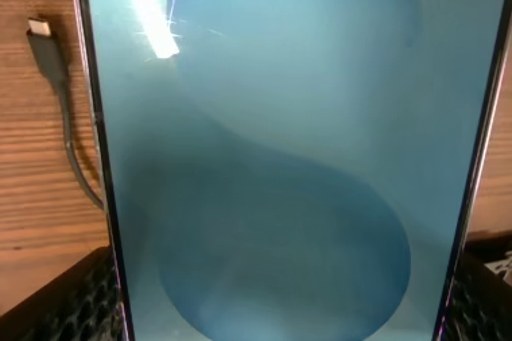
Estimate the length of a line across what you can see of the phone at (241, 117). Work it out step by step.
True span ≈ 7.0 cm
Edge pixels: (94, 117), (491, 117)
Span in pixels = 491 − 94 = 397 px
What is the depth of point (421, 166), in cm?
7.9
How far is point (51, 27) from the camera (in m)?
0.180
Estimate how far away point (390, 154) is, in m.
0.078
